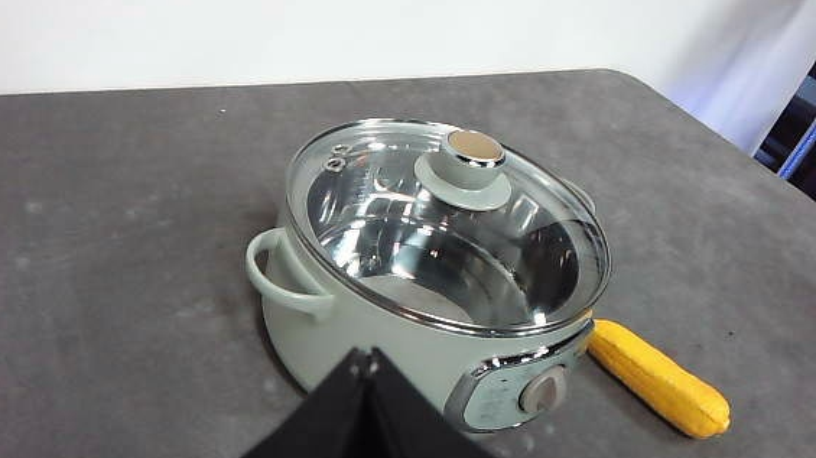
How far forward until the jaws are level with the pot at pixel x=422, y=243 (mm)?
422 millimetres.
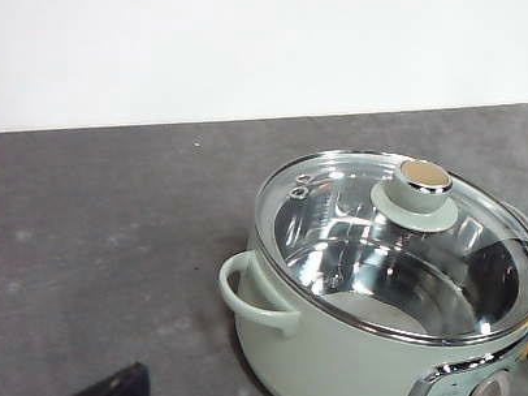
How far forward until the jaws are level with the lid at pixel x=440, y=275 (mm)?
406 millimetres.
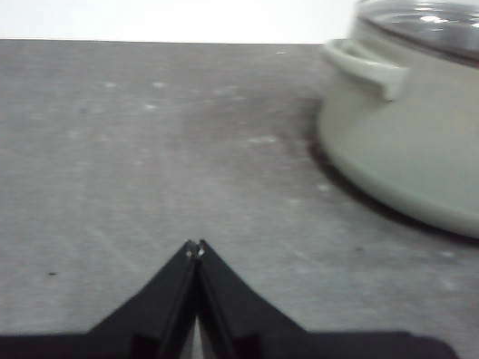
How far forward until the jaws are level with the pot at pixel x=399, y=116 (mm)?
176 millimetres.
